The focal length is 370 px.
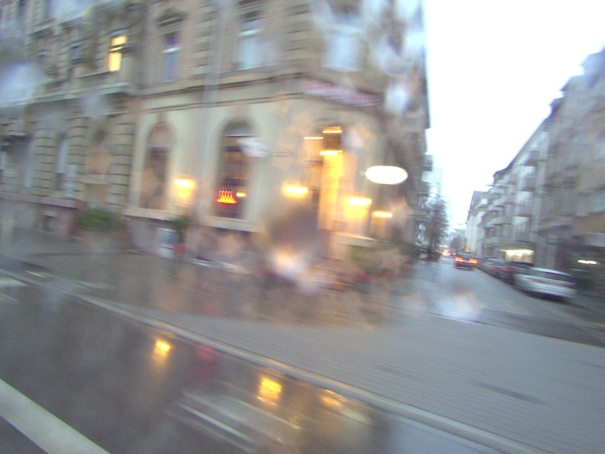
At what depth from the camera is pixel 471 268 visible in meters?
39.9

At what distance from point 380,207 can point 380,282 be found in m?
3.68

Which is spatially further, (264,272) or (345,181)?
(345,181)

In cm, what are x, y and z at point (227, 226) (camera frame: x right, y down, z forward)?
(-255, 0, 1258)

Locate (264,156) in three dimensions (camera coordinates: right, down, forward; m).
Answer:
(-1.23, -2.22, 12.19)

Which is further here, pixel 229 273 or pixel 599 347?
pixel 229 273

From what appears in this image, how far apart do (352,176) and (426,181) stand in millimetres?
2910

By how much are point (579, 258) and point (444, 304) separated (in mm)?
18745

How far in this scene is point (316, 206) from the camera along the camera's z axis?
1440cm

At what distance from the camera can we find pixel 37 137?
764 inches

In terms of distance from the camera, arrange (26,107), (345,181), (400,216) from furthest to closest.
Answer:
(400,216), (26,107), (345,181)

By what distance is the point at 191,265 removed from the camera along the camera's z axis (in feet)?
41.4

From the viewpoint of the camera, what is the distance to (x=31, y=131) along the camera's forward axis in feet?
65.8

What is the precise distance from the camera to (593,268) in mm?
27178

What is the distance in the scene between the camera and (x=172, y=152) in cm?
1444

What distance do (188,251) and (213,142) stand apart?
386 centimetres

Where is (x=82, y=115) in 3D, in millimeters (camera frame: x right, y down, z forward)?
(-10308, -5054, 17327)

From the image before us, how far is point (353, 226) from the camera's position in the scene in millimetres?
12367

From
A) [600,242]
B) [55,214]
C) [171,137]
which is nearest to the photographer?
[171,137]

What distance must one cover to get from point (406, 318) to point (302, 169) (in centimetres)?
536

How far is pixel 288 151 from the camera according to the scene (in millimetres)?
11694

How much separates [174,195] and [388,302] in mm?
8827

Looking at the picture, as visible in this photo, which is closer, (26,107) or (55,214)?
(55,214)
